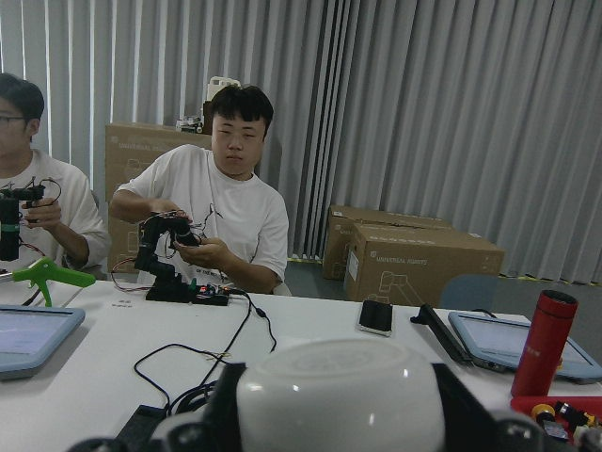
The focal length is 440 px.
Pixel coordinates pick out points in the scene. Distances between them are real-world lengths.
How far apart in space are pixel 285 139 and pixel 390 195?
943 mm

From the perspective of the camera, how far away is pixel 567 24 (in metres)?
3.18

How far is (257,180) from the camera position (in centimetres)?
152.6

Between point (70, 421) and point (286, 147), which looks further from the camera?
point (286, 147)

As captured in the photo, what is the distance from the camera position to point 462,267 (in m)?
2.78

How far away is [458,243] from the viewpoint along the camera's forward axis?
2867 millimetres

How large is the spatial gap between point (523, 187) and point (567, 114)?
63.5 cm

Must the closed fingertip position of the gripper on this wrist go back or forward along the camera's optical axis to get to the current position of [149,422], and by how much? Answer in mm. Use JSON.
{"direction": "forward", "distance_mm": 481}

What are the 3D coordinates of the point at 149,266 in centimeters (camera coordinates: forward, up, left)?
(106.4, -9.7, 37.4)

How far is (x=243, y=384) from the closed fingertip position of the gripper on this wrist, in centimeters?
4.4

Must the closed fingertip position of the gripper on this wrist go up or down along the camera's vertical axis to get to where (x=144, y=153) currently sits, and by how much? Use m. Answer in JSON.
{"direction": "up", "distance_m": 0.513}

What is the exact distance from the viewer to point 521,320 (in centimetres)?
114.3

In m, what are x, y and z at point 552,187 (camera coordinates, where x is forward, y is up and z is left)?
(3.517, 0.308, -2.010)

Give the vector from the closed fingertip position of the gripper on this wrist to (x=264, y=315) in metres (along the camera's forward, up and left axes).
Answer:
(0.887, -0.157, 0.103)

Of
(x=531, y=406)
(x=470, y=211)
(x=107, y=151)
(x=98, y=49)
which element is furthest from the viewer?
(x=470, y=211)

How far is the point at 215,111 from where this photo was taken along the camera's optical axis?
135.2cm

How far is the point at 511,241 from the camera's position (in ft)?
11.90

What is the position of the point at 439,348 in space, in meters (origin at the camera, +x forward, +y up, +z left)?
(1.004, -0.282, -0.314)

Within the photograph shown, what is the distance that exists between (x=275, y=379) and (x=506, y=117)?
12.124 feet

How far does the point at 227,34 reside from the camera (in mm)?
3054

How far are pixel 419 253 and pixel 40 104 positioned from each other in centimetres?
212.6

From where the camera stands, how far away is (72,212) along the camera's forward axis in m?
1.45

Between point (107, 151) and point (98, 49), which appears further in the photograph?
point (98, 49)

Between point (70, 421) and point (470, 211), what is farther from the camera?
point (470, 211)

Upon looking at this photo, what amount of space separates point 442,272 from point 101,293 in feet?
7.22

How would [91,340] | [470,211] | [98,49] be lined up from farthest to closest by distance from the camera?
[470,211] → [98,49] → [91,340]

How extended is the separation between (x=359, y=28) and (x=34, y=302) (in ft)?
9.36
